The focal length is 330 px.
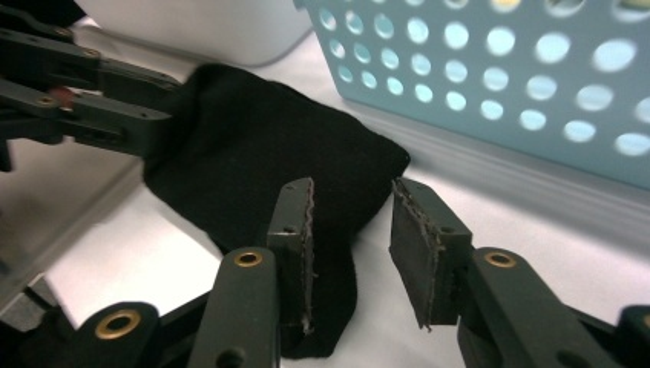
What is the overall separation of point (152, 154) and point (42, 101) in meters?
0.05

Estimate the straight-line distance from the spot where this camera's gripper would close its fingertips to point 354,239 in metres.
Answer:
0.02

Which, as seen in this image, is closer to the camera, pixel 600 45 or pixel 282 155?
pixel 600 45

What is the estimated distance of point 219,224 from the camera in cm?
15.5

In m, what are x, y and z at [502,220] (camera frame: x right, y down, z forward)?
(0.069, 0.014, 0.128)

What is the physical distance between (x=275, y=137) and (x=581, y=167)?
0.14 metres

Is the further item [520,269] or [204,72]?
[204,72]

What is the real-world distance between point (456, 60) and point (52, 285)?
22.3 cm

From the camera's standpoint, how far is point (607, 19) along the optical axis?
0.09 meters

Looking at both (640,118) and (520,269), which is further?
(640,118)

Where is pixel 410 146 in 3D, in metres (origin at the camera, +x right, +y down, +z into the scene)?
(0.042, -0.018, 0.162)

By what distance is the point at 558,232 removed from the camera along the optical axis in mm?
119

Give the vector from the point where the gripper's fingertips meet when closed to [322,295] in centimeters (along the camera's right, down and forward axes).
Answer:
(-0.9, 2.8, -0.9)

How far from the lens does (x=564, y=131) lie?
4.66 inches

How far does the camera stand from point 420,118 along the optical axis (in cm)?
16.4

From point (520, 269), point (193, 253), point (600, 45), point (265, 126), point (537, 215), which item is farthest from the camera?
point (265, 126)

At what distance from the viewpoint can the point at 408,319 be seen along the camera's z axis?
11.7 cm

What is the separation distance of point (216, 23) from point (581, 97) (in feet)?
0.67

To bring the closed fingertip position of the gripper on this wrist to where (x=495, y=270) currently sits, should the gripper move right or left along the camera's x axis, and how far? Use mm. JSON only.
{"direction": "right", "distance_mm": 25}

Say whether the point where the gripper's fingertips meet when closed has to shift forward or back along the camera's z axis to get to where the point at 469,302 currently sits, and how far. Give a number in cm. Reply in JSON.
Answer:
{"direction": "back", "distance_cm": 4.2}

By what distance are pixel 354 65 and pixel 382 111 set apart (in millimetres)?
30

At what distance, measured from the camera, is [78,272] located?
6.88 inches

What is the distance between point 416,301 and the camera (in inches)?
3.31

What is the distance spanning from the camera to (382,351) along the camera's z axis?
0.11 meters

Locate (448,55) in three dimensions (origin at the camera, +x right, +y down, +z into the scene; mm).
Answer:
(47, -48, 124)

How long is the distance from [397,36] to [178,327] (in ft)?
0.41

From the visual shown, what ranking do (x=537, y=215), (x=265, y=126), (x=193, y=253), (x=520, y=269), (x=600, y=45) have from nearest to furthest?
(x=520, y=269) < (x=600, y=45) < (x=537, y=215) < (x=193, y=253) < (x=265, y=126)
